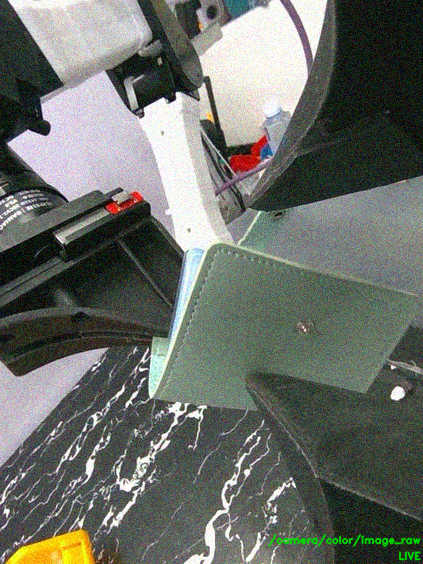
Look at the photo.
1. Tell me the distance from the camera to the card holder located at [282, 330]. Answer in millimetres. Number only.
138
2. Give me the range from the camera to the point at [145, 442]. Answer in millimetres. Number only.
470
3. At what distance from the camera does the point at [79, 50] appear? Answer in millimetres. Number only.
283
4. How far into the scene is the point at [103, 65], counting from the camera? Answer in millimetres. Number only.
316
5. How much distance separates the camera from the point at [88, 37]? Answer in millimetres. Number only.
294
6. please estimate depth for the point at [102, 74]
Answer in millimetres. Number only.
593
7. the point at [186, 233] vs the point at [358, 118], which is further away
point at [186, 233]
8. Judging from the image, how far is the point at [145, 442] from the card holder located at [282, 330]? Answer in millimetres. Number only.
404
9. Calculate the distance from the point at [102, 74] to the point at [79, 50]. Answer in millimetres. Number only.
366
